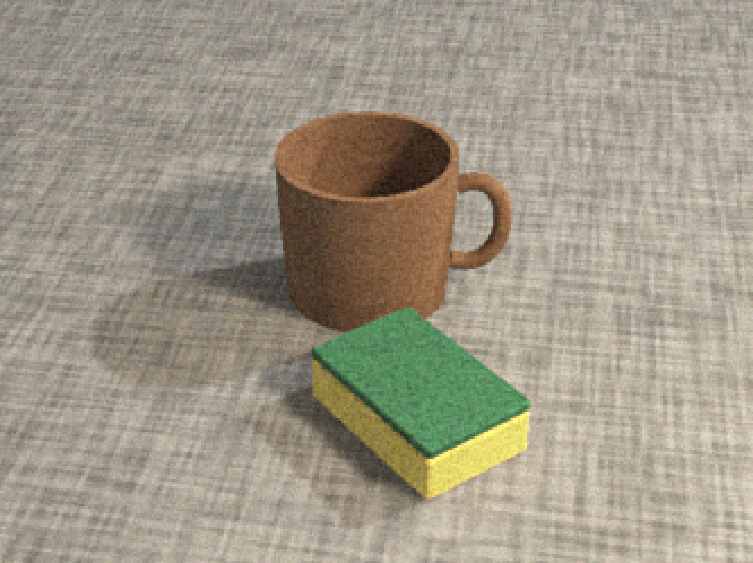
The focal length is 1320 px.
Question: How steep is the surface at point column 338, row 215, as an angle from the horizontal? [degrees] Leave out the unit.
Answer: 89

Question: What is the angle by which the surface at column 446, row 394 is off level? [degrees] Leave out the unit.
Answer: 0

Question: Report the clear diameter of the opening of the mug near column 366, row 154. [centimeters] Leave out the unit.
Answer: 9

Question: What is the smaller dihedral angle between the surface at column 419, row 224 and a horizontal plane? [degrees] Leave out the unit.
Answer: 88

